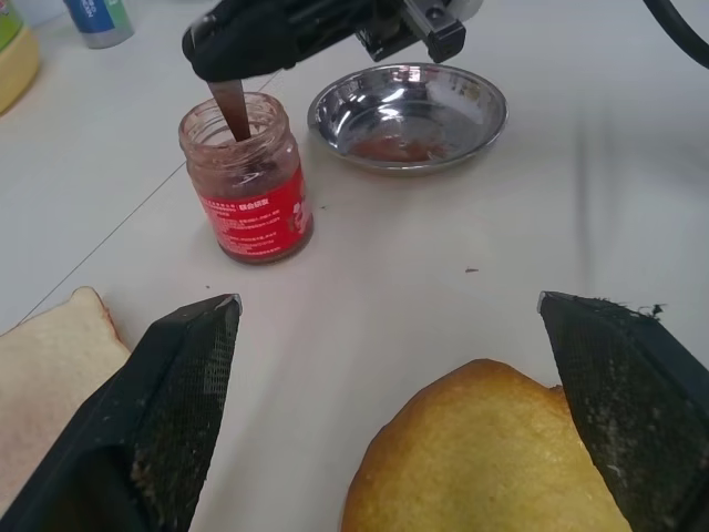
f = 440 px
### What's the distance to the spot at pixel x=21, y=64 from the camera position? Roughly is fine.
42 centimetres

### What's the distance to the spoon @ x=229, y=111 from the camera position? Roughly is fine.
20 centimetres

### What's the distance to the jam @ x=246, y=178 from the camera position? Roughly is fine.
20 centimetres

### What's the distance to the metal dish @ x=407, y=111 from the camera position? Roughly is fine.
33 centimetres

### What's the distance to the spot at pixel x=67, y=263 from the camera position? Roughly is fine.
27 centimetres

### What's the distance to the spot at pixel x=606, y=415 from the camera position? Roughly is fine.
7 centimetres

